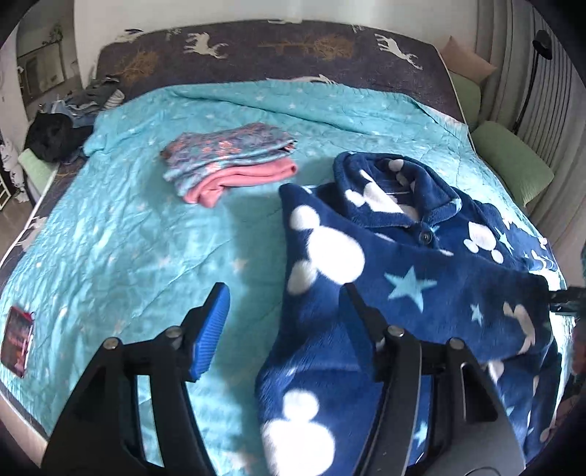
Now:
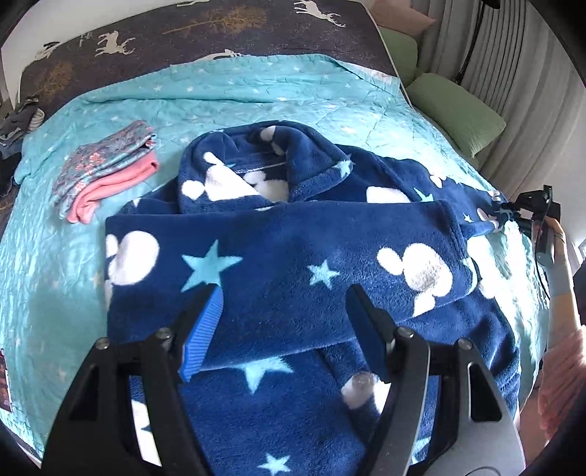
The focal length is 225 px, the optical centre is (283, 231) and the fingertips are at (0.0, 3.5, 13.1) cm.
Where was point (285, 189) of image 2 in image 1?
[415, 213]
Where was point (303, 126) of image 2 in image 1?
[423, 164]
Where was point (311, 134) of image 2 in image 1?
[430, 172]
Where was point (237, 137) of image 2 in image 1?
[369, 162]
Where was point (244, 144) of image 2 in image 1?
[375, 169]
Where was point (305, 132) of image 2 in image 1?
[426, 170]
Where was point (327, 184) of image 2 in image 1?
[448, 214]
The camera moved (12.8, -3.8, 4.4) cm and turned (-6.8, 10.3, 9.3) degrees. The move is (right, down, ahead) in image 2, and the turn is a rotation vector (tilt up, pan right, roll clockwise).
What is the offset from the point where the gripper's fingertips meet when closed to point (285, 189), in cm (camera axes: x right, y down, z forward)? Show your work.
Match in image 1: (415, 213)
Lens distortion: too large to triangulate
Depth by eye ≈ 26.9 cm
Right of the camera ≈ 0.2 cm
Down from the camera ≈ -5.2 cm
Offset = (right, down, depth) − fingertips = (0.2, -5.2, 26.9) − (0.0, 3.5, 13.1) = (0.2, -8.7, 13.8) cm
Would the fingertips close on that exact spot? no
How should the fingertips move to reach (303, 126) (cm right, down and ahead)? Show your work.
Match in image 1: (423, 164)
Lens distortion: too large to triangulate
Depth by eye ≈ 29.1 cm
Right of the camera ≈ 2.8 cm
Down from the camera ≈ -14.7 cm
Offset = (right, down, depth) − fingertips = (2.8, -14.7, 29.1) − (0.0, 3.5, 13.1) = (2.8, -18.2, 16.0) cm
Would the fingertips close on that exact spot? no
